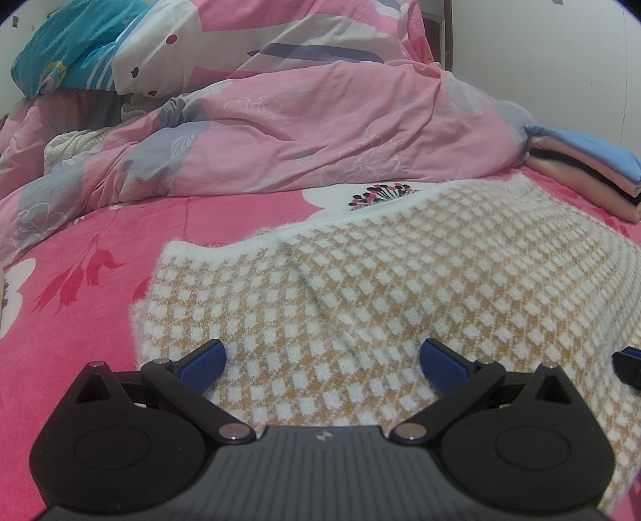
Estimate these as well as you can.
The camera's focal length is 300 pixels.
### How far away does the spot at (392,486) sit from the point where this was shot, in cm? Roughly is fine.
4

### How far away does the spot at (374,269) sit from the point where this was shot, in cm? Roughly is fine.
18

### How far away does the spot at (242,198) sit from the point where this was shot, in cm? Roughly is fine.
38

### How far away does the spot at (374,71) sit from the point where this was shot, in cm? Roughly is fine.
44

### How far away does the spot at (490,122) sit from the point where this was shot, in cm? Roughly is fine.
47

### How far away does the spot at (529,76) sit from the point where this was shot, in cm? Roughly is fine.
107

